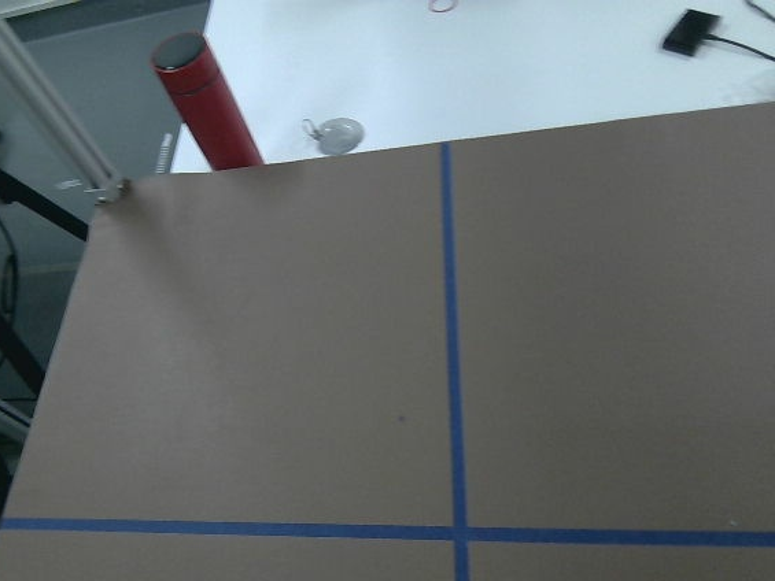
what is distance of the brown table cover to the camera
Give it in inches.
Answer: About 22.8 inches.
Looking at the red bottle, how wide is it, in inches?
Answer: About 2.3 inches.
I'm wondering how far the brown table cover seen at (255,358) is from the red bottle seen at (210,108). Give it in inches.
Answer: About 10.7 inches.
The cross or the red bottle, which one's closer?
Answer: The cross.
